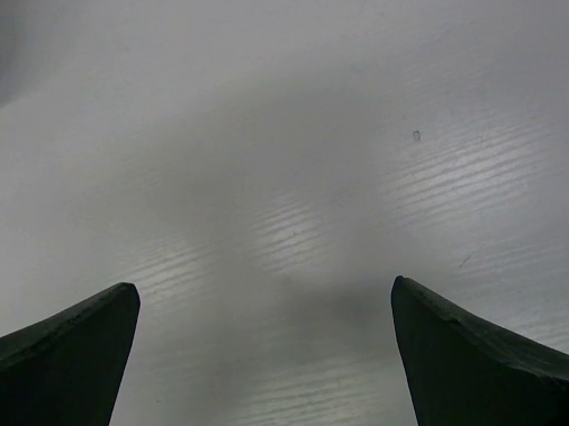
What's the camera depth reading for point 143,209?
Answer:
about 10.2 in
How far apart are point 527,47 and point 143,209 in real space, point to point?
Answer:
about 8.6 in
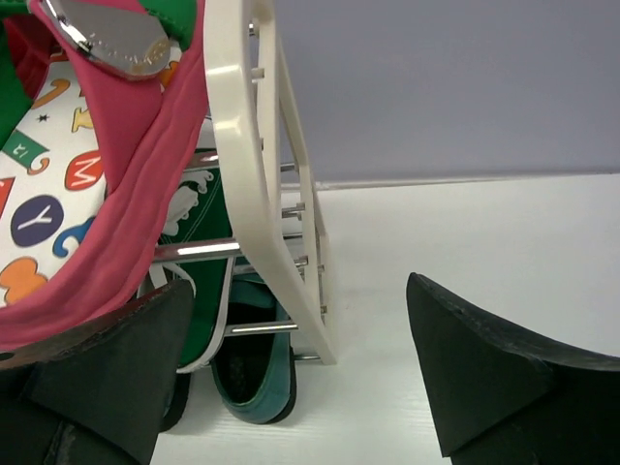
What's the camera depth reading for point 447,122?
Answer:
about 19.3 in
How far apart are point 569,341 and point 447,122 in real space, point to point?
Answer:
about 12.2 in
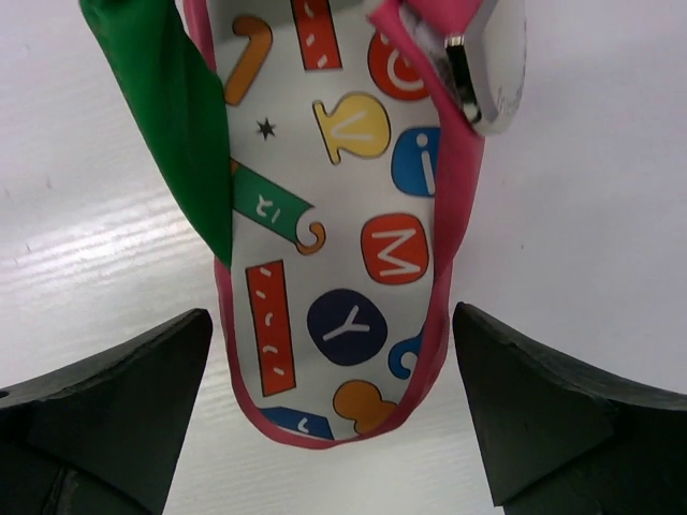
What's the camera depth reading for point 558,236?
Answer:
about 6.8 in
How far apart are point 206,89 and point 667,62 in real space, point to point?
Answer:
about 6.8 in
